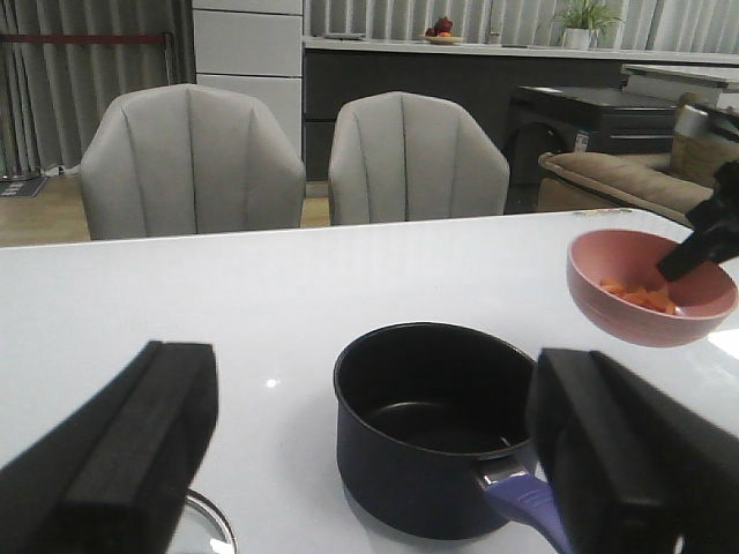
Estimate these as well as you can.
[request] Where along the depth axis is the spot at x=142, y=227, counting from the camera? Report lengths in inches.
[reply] 50.7 inches
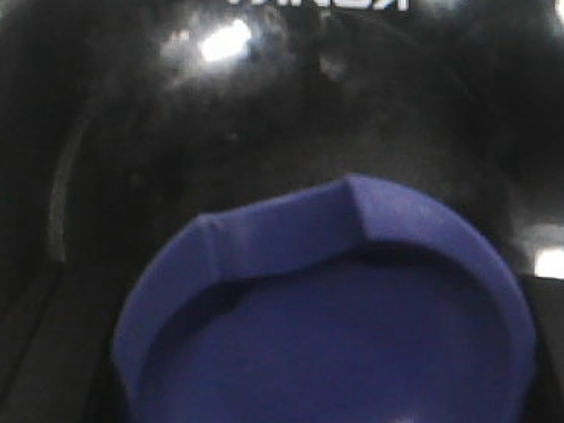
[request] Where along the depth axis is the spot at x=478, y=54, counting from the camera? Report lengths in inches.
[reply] 6.1 inches
